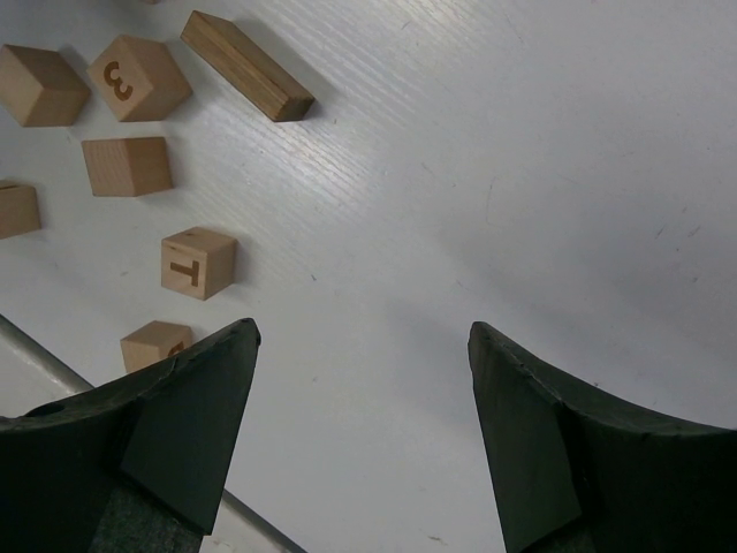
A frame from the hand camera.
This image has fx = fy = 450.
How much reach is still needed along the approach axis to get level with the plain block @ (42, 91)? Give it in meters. Around 0.141 metres
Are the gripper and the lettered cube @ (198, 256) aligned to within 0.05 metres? No
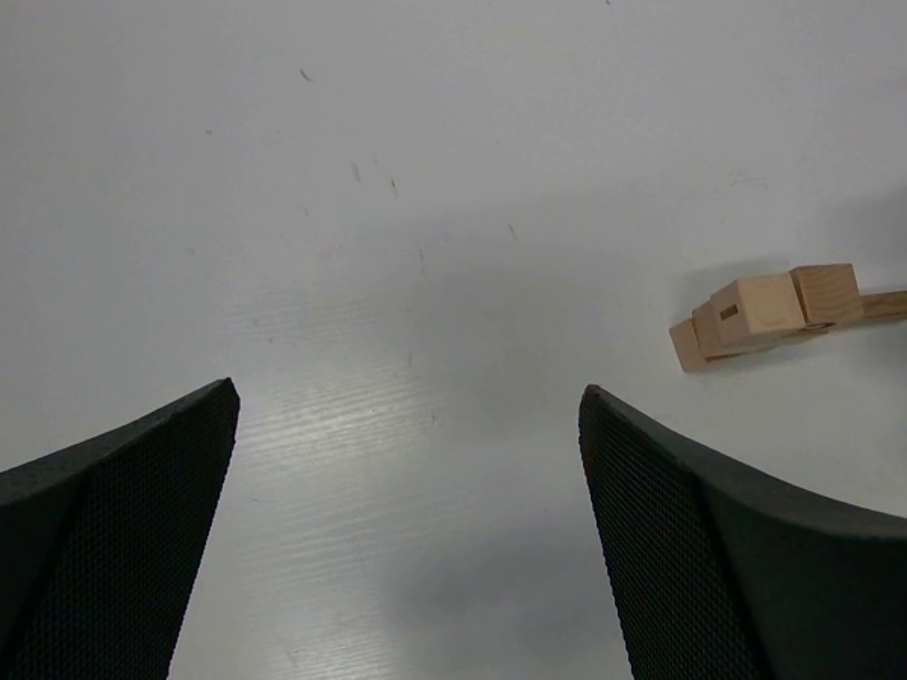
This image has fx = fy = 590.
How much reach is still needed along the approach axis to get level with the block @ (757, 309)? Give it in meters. Around 0.114 metres
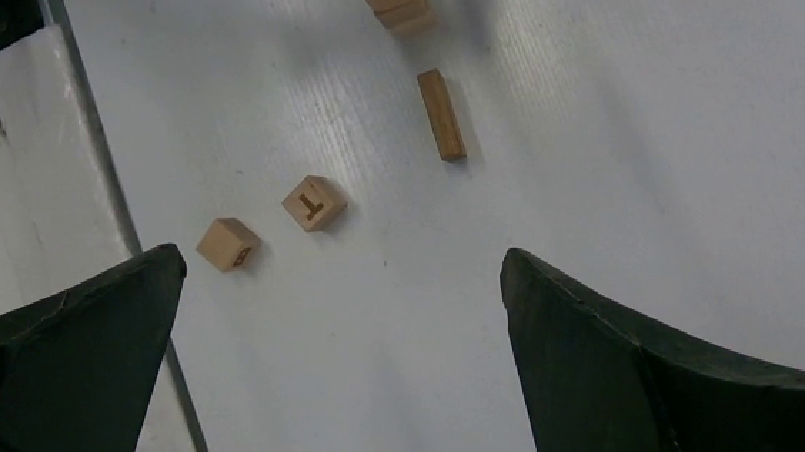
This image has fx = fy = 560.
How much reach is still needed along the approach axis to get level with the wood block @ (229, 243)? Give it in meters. Around 0.154 metres
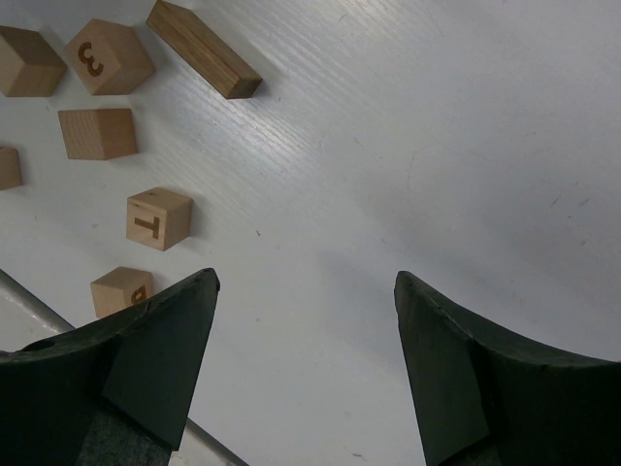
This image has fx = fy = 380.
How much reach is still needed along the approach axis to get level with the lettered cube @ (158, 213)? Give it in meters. Around 0.079 metres
